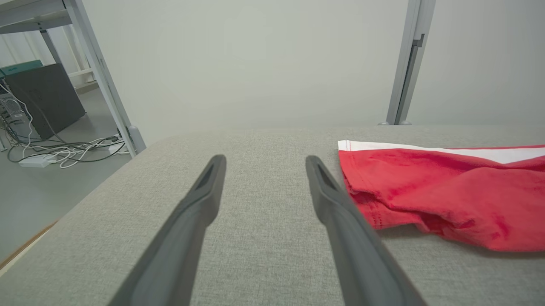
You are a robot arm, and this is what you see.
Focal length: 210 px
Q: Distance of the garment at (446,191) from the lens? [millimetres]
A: approximately 188mm
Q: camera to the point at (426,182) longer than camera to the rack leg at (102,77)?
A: no
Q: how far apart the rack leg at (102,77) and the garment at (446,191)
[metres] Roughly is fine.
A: approximately 1.03m
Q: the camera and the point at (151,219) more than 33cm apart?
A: no
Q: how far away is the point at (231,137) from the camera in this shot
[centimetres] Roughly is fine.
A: approximately 41cm
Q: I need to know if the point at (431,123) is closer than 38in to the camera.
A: yes
